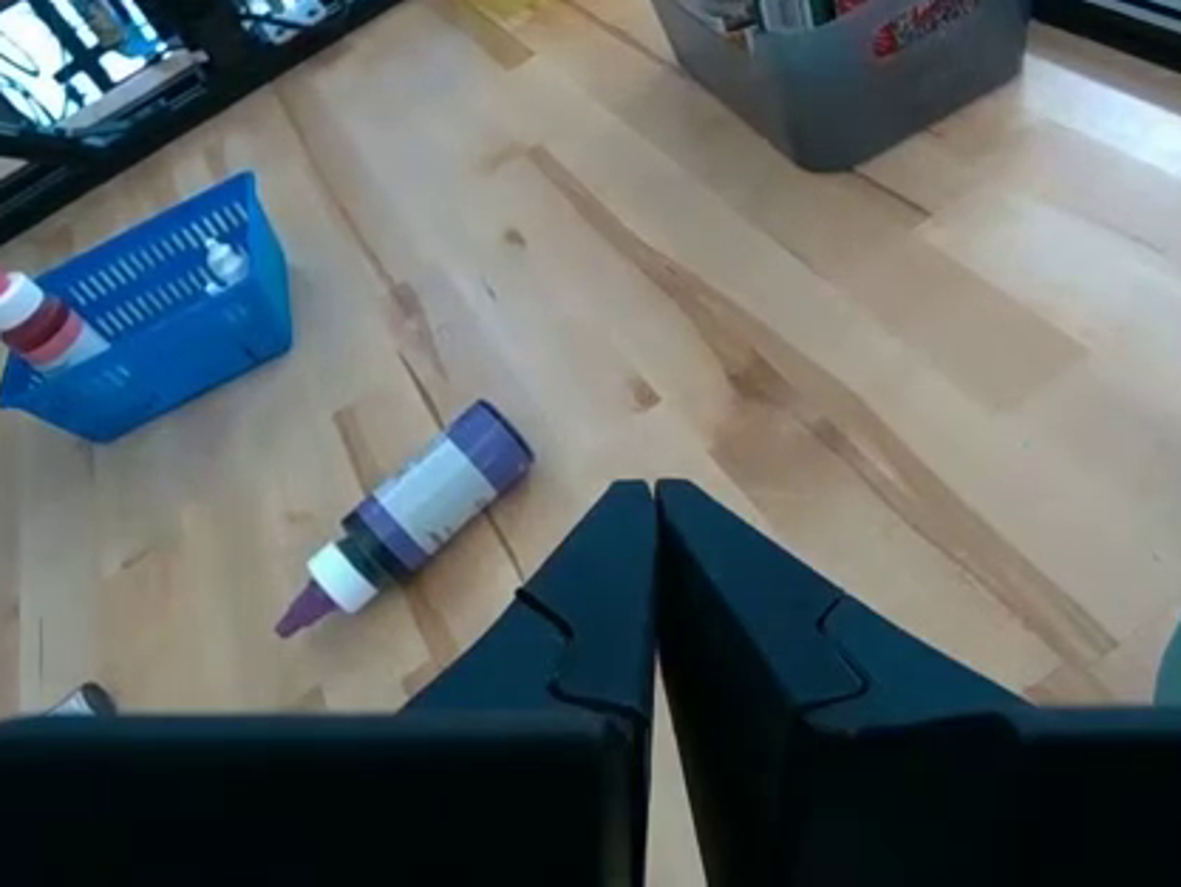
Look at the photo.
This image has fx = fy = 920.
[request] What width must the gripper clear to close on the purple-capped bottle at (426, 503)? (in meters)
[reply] About 0.034 m.
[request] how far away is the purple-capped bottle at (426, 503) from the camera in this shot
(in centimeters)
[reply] About 35.6 cm.
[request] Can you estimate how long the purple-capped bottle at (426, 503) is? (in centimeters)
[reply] About 12.1 cm.
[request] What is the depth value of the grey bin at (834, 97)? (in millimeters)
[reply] About 403 mm.
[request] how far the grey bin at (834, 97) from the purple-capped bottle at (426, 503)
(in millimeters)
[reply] About 247 mm.
